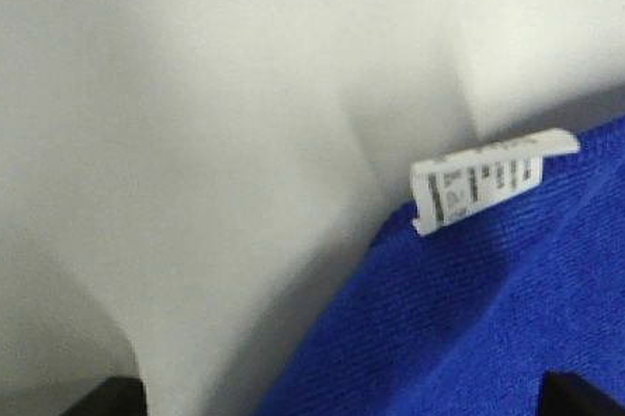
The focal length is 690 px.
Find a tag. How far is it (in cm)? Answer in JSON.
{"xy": [489, 176], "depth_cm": 12.2}
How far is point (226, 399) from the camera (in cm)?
13.5
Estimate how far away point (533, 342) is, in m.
0.168
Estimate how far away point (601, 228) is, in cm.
17.1
